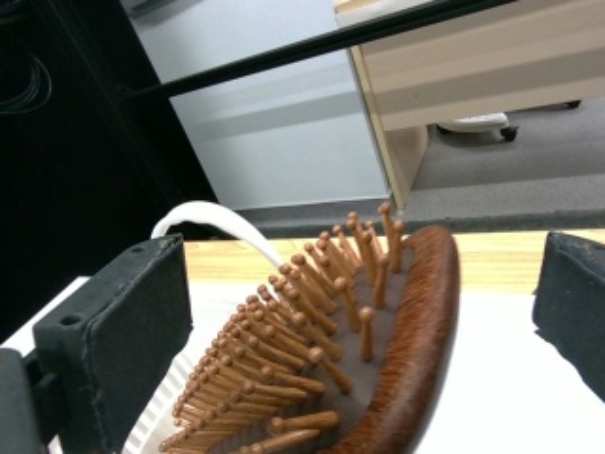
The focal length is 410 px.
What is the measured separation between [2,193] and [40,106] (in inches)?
11.22

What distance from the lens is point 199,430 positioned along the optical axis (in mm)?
90

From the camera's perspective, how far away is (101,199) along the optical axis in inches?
56.34

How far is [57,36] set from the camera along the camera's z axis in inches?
48.45

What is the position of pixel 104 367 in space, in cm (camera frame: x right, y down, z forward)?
(-3.3, 2.4, 7.0)

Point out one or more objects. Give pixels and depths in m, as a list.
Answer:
- hairbrush [380, 331]: 0.095 m

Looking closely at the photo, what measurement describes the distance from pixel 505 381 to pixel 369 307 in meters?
0.18

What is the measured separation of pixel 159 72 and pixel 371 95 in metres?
0.79

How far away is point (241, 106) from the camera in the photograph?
59.08 inches

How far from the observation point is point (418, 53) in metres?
1.18

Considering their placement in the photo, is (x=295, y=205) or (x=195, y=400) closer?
(x=195, y=400)

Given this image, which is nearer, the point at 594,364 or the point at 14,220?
the point at 594,364

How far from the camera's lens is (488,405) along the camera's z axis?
0.22 meters

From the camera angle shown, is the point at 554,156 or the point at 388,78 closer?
the point at 388,78

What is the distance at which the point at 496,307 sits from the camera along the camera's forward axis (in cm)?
27.2

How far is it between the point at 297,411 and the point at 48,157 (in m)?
1.48

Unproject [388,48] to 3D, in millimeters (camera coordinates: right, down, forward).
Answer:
(257, -531, 1203)

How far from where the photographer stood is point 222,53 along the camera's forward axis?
4.559 feet
